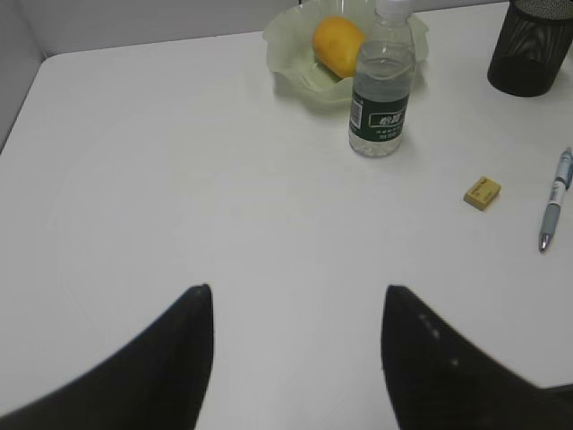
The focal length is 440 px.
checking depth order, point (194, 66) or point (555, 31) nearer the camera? Point (555, 31).
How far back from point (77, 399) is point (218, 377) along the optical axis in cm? About 27.3 centimetres.
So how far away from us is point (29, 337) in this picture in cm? About 37.1 centimetres.
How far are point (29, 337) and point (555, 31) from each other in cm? About 60.1 centimetres.
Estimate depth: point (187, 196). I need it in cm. About 46.7 centimetres.
